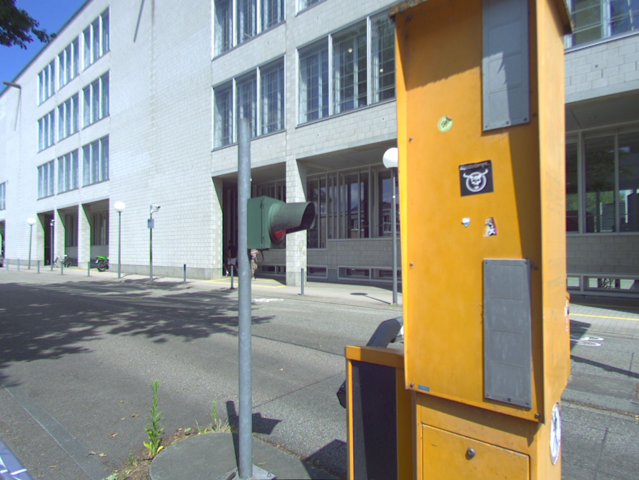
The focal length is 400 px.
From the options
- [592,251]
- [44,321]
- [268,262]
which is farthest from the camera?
[268,262]

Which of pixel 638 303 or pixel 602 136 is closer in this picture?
pixel 638 303

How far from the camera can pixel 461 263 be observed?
4.81 metres

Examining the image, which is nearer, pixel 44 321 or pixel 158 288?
pixel 44 321

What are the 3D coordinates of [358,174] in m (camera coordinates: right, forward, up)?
(1.89, 19.74, 3.13)

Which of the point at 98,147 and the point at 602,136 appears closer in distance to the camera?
the point at 602,136

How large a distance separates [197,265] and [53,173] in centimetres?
2371

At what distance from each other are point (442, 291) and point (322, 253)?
262 inches

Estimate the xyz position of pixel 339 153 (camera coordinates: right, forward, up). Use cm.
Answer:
(70, 1447, 304)

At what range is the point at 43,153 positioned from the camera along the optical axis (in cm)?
3442

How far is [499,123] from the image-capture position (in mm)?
1262

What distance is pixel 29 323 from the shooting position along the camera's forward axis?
23.9 ft

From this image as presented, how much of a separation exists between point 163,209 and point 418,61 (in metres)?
21.8

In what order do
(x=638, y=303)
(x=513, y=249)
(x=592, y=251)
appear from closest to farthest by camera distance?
(x=638, y=303) → (x=592, y=251) → (x=513, y=249)

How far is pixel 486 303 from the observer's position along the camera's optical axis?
402 inches

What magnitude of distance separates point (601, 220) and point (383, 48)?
13166mm

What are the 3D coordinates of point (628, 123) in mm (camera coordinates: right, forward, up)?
(8518, 11387, 3120)

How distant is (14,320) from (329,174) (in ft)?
41.8

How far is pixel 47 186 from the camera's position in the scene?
34.6 m

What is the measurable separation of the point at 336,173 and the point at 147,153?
11.7 m

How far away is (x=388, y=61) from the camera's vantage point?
114cm

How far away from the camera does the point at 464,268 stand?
4824mm

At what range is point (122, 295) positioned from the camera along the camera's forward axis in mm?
12072
